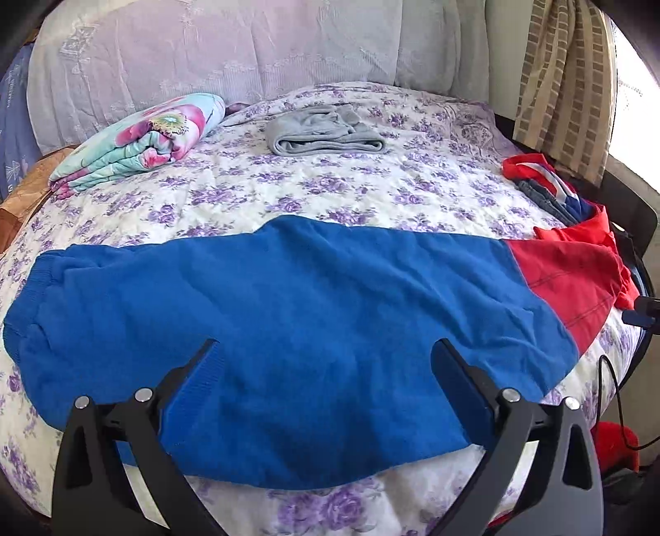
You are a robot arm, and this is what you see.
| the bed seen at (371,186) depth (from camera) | 34.0 centimetres |
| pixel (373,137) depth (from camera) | 47.3 centimetres |
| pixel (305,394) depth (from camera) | 12.1 centimetres |
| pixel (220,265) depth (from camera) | 17.8 centimetres |
